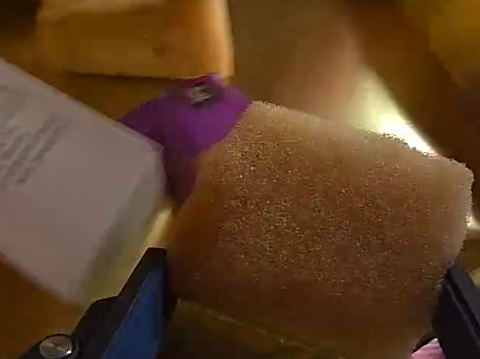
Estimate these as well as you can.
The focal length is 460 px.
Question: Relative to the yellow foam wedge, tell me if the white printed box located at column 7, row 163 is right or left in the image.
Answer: left

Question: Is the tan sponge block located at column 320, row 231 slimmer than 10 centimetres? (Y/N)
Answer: Y

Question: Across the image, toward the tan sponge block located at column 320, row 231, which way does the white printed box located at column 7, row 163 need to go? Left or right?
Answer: right

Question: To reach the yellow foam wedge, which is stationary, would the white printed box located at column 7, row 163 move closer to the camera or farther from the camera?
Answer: farther

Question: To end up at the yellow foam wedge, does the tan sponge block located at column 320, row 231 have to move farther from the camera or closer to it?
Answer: farther

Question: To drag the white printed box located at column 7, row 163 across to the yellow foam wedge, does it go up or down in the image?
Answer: up

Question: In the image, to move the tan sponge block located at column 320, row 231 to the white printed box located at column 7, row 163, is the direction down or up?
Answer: up

